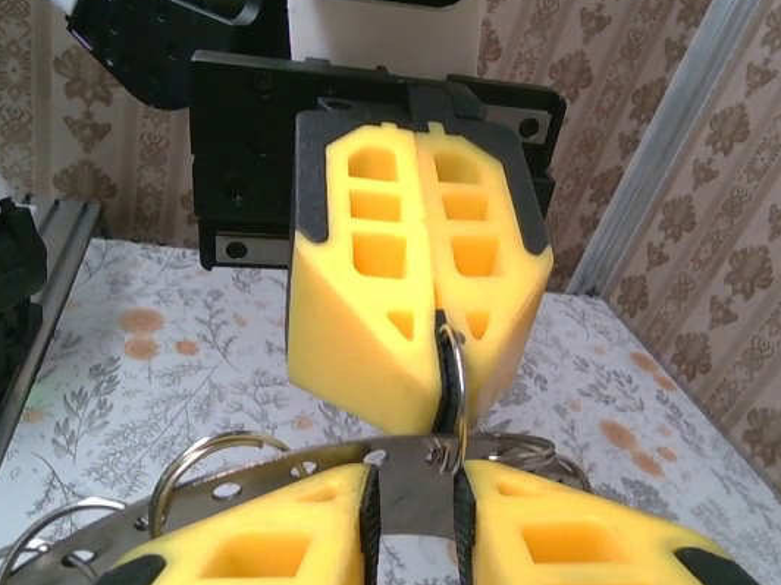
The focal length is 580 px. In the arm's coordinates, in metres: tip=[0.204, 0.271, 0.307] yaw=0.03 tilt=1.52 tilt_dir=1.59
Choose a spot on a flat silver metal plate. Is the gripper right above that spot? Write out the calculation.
Flat silver metal plate: pixel (417, 477)
Spot straight below the gripper: (410, 505)
Gap right in the picture ≈ 0.000 m
Gap up in the picture ≈ 0.005 m
Picture right, in the arm's axes = (cos(yaw), sin(yaw)) = (cos(0.03), sin(0.03)) = (1.000, 0.030)
Picture up, in the arm's axes = (-sin(yaw), cos(yaw)) = (-0.030, 1.000)
Move = gap right * picture right + gap up * picture up = 0.000 * (1.000, 0.030) + 0.005 * (-0.030, 1.000) = (0.000, 0.005) m
Goal = tip + move = (0.204, 0.271) + (0.000, 0.005) = (0.204, 0.276) m
Distance to move = sqrt(0.000^2 + 0.005^2) = 0.005 m
Lined up (within 0.02 m)? 0.005 < 0.02, so yes
